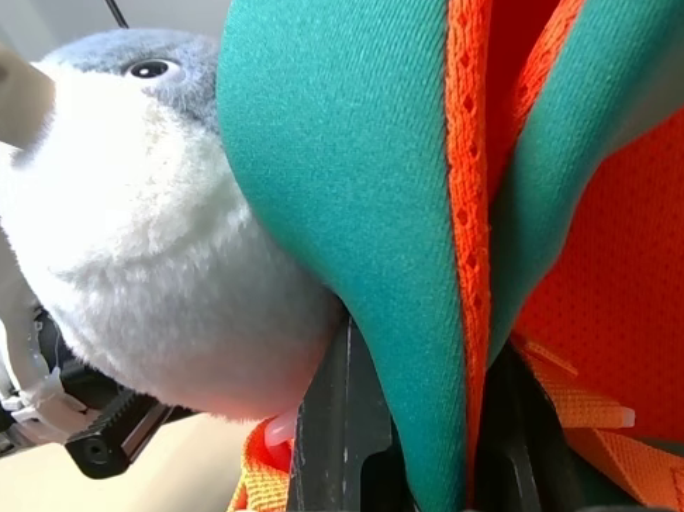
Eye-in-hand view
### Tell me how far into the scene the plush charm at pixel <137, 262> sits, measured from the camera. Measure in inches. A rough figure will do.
4

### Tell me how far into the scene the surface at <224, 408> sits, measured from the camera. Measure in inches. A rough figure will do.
5

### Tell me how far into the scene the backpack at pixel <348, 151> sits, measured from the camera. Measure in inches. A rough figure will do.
3

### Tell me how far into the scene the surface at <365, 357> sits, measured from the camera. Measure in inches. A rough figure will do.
4

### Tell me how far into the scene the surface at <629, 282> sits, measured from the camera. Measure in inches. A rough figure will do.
6

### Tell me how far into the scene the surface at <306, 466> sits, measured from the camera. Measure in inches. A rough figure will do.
3

